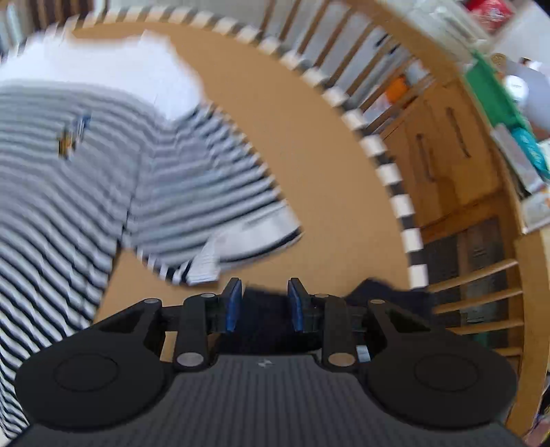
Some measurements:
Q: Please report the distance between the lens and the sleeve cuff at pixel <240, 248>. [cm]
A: Looks like 19.7 centimetres.
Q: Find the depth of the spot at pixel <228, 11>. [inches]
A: It's roughly 28.5 inches from the lens.
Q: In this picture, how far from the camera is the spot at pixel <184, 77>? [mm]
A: The depth is 236 millimetres.
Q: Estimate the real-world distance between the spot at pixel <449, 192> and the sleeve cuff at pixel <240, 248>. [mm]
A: It's about 609 millimetres.
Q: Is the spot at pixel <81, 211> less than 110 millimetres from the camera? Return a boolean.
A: False
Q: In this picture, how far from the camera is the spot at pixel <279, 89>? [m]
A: It's 0.281 metres away.
